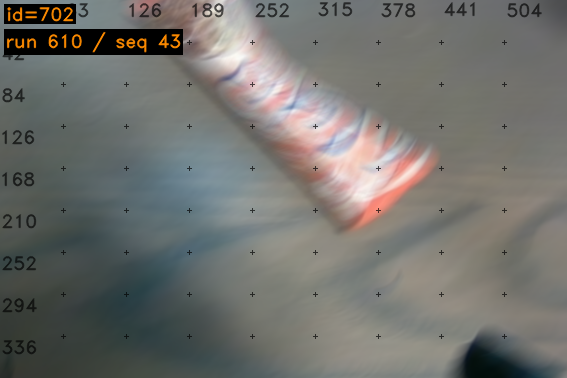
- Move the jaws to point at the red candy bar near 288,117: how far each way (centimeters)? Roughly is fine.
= right: 3, then up: 0
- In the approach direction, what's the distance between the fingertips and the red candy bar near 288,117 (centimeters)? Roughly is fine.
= 16
